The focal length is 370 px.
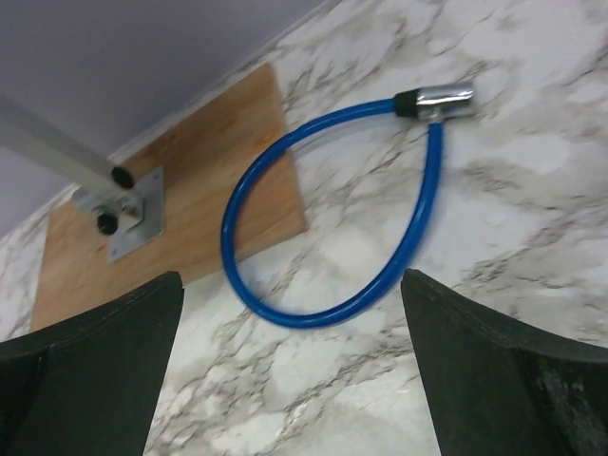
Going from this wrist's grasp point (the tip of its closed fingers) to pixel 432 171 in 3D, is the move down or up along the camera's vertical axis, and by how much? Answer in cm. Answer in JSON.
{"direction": "up", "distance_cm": 6.2}

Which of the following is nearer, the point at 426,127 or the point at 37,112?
the point at 426,127

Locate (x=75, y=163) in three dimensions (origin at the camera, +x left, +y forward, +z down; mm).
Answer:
(223, 357, -64)

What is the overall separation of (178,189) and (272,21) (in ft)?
0.761

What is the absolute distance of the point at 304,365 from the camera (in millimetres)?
292

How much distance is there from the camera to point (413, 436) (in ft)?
0.776

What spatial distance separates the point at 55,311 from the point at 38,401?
509 mm

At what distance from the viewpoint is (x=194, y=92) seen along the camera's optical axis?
19.98 inches

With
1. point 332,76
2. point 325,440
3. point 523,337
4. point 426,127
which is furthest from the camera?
point 332,76

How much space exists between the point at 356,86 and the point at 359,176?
99 mm

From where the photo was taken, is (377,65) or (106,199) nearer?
(377,65)

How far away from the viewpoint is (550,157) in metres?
0.250

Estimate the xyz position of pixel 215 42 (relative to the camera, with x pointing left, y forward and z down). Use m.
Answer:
(0.113, 0.458, -0.232)

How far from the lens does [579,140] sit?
24.4cm

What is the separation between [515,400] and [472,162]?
239mm

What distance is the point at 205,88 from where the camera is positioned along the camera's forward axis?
500mm

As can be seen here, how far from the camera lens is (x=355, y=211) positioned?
31.5cm

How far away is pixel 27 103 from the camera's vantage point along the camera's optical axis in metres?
0.480

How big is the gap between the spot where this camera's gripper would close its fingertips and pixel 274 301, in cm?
18.5

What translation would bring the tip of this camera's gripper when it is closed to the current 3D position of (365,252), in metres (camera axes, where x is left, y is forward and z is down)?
(-0.053, 0.149, -0.002)

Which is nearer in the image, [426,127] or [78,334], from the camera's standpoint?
[78,334]

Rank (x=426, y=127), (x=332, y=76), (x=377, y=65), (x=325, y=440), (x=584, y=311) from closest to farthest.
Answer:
(x=584, y=311), (x=325, y=440), (x=426, y=127), (x=377, y=65), (x=332, y=76)

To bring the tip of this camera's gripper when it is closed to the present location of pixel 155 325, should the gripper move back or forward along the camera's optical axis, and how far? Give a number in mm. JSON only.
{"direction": "back", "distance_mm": 28}

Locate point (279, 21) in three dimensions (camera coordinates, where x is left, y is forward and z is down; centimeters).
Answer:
(3.2, 44.8, -25.2)

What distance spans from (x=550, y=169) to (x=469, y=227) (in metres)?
0.064

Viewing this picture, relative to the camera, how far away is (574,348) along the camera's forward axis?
0.227ft

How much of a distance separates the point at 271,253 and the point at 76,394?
0.267 metres
